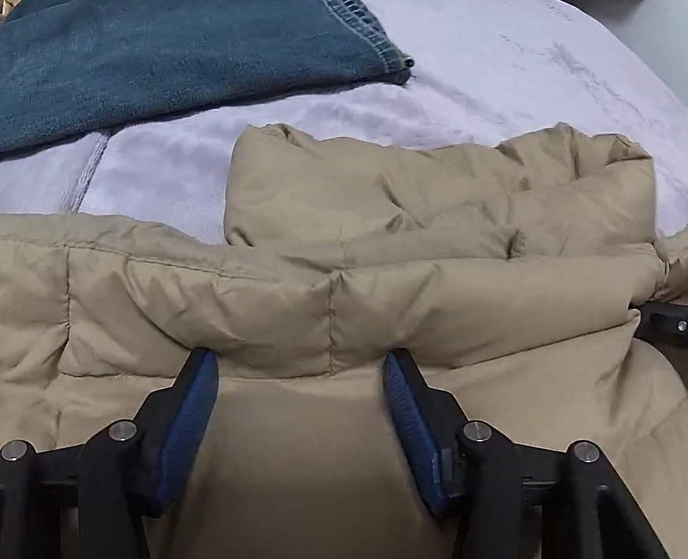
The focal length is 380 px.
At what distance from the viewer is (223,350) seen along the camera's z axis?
0.359ft

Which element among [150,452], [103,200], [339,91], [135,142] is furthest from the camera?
[339,91]

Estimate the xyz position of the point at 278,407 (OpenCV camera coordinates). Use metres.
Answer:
(-0.019, 0.039, 0.111)

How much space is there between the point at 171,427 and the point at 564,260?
14.6 centimetres

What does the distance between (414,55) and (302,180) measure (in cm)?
27.4

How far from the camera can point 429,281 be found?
116 mm

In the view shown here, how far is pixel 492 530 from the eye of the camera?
51mm

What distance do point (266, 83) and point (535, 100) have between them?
27.9cm

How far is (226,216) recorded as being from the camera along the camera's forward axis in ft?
0.48

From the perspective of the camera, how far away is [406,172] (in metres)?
0.18

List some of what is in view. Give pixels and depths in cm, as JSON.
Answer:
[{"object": "tan puffer jacket", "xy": [234, 300], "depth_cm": 10.2}, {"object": "lavender bed", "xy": [514, 82], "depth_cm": 35.0}]

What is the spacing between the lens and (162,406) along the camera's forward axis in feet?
0.26

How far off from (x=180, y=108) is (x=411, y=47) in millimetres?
247

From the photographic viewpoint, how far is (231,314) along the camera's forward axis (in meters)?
0.10

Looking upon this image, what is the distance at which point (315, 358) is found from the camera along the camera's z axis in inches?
4.46

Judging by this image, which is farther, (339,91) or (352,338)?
(339,91)

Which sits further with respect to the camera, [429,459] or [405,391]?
[405,391]

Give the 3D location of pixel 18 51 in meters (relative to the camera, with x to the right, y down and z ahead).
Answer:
(-0.282, -0.201, 0.204)
